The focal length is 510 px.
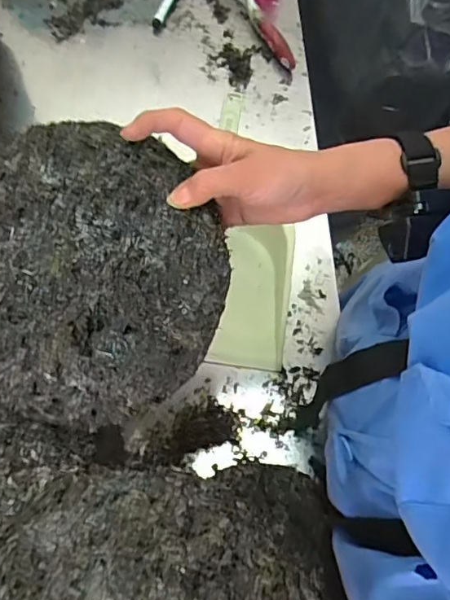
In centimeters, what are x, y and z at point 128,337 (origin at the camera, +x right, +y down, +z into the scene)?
(-6.7, 2.6, 35.7)

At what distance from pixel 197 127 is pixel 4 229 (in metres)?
0.15

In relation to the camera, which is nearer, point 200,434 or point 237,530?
point 237,530

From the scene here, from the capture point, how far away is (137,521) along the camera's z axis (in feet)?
1.07

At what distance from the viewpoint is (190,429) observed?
0.61m

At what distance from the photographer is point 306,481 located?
0.56 m

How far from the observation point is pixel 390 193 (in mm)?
368

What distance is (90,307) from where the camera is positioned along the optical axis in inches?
13.85

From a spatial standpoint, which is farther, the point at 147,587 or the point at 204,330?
the point at 204,330

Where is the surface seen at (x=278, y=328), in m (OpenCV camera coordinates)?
(0.067, 0.035, 0.646)

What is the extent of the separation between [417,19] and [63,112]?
592 mm

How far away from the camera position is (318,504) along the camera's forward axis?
548mm

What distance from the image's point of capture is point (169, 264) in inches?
14.09

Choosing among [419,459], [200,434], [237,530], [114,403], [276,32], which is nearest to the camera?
[419,459]

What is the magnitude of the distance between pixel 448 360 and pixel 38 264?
25.8 cm

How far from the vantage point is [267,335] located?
0.65 metres

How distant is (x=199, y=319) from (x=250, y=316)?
0.973 feet

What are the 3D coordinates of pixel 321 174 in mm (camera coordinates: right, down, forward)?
(67, -88, 357)

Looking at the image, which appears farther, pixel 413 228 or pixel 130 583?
pixel 413 228

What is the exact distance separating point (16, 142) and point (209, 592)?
0.30 meters

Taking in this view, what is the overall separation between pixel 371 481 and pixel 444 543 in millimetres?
117

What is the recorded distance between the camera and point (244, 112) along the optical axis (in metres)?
0.79

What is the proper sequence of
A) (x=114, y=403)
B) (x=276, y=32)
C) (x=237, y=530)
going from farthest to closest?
1. (x=276, y=32)
2. (x=114, y=403)
3. (x=237, y=530)
